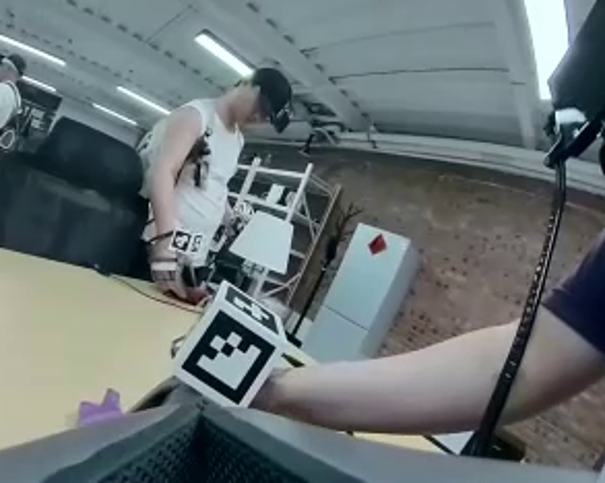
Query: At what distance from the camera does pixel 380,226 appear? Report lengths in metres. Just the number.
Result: 3.696
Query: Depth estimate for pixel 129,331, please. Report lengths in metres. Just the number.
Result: 0.554
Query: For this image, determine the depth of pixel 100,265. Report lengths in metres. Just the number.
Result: 0.837
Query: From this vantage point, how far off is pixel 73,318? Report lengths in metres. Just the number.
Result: 0.470
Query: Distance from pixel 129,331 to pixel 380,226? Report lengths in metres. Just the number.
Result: 3.398
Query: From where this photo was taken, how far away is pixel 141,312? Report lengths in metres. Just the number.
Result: 0.675
